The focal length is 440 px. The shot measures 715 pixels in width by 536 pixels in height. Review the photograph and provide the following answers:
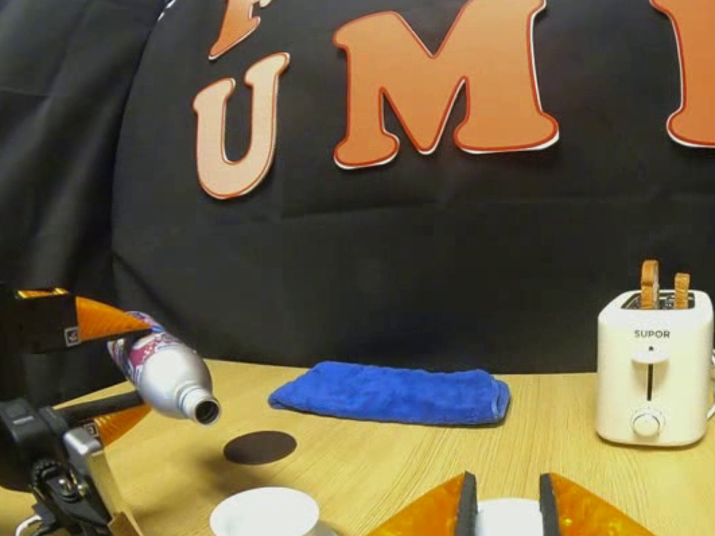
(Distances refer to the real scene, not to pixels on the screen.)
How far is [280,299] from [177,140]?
1.898ft

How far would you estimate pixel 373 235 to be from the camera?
2.324ft

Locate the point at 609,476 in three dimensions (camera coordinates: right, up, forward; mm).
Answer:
(213, -219, 298)

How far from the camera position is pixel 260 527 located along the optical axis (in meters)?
0.248

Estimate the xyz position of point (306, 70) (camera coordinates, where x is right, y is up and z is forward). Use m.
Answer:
(-0.129, 0.424, 0.756)

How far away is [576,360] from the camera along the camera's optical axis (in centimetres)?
56.5

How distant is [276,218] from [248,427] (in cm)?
43.0

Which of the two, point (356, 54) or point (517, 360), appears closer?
point (517, 360)

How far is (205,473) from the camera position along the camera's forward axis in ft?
1.424

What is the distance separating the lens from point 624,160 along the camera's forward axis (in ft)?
1.542

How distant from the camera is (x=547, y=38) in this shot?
49.3cm

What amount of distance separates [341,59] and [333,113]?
12.1 cm

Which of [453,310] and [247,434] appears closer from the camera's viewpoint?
[247,434]

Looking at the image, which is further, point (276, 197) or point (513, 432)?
point (276, 197)

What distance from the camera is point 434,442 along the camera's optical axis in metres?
0.462

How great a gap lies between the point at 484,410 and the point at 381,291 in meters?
0.298

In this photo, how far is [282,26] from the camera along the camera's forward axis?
802 mm

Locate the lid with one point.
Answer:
(508, 528)
